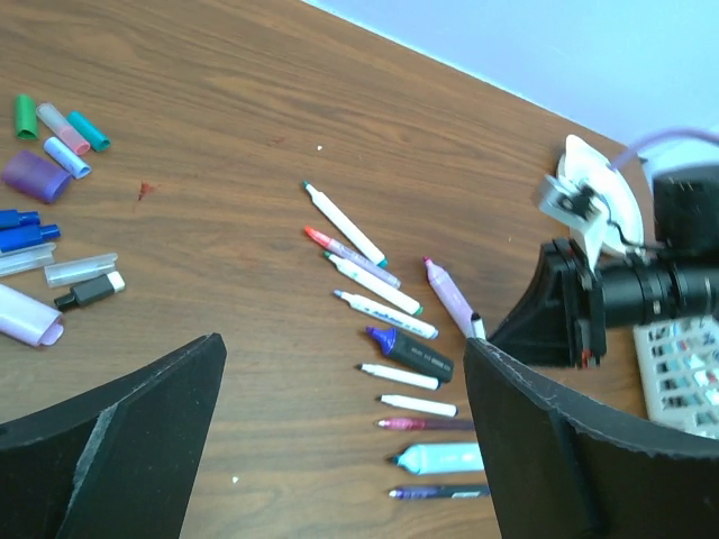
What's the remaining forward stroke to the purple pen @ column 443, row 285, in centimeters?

20.7 cm.

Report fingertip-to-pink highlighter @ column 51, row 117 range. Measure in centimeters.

30.6 cm.

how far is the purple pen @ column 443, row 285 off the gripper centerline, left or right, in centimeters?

8.8 cm to the right.

